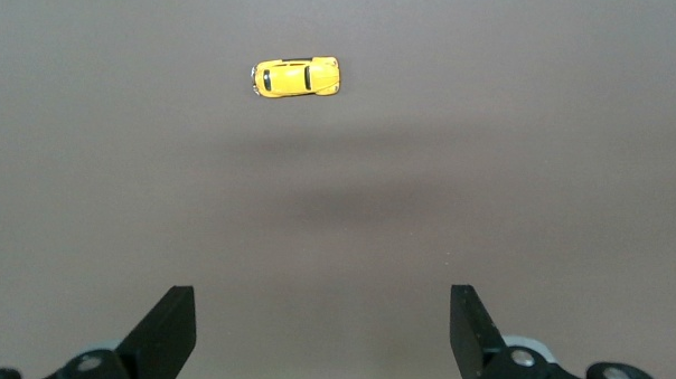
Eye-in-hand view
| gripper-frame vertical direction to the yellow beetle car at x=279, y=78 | up |
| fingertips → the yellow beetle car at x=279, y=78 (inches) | 15.5 |
